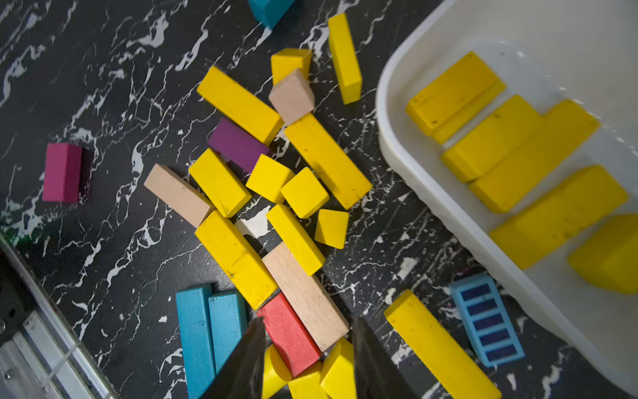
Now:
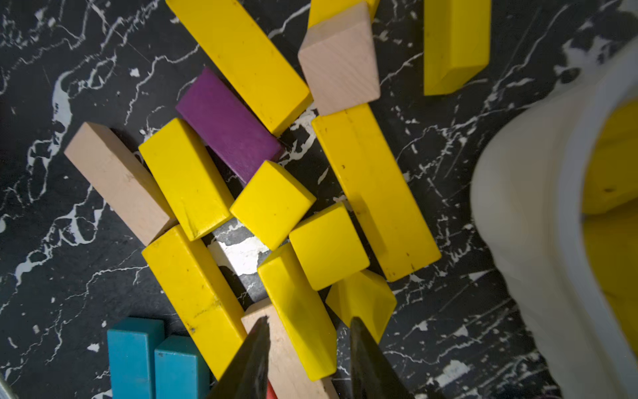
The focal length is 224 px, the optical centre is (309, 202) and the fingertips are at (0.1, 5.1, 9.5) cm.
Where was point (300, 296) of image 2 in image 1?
[293, 224]
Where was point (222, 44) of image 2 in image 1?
[230, 104]
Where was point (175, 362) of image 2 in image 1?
[223, 301]
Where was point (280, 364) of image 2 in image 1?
[291, 283]
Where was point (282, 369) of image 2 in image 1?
[293, 286]
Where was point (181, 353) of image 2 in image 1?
[226, 295]
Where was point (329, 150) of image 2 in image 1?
[296, 143]
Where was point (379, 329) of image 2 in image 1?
[344, 235]
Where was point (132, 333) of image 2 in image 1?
[191, 290]
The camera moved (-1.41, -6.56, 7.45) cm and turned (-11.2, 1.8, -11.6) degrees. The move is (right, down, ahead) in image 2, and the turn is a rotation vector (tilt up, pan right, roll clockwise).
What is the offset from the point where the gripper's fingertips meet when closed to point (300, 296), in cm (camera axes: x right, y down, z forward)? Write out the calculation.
Match in image 1: (293, 224)
Lens distortion: small
With the camera's turn undone = (293, 224) rotated by (11.2, -1.8, 11.6) degrees = (286, 176)
Parallax in y = 176 − 296 = -120 px
Pixels from centre = 176 − 202 = -26 px
Depth = (focal length × move down − pixels from centre × move ahead) / parallax = (224 × (-6.56) − (-26) × 7.45) / (-120) = (-1469.44 − (-193.7)) / (-120) = -1275.74 / (-120) = 10.6 cm
Right of the camera ≈ -0.4 cm
Down from the camera ≈ 4.2 cm
Offset = (right, down, depth) − fingertips = (-0.4, 4.2, 10.6) − (0.1, 5.1, 9.5) = (-0.5, -0.9, 1.1) cm
Between the fingers? maybe
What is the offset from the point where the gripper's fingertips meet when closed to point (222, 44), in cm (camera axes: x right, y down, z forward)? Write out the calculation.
Match in image 1: (230, 104)
Lens distortion: small, but non-square pixels can throw off triangulation
Depth ≈ 11.9 cm
Right of the camera ≈ -4.6 cm
Down from the camera ≈ -7.8 cm
Offset = (right, down, depth) − fingertips = (-4.6, -7.8, 11.9) − (0.1, 5.1, 9.5) = (-4.7, -12.9, 2.4) cm
Between the fingers? no
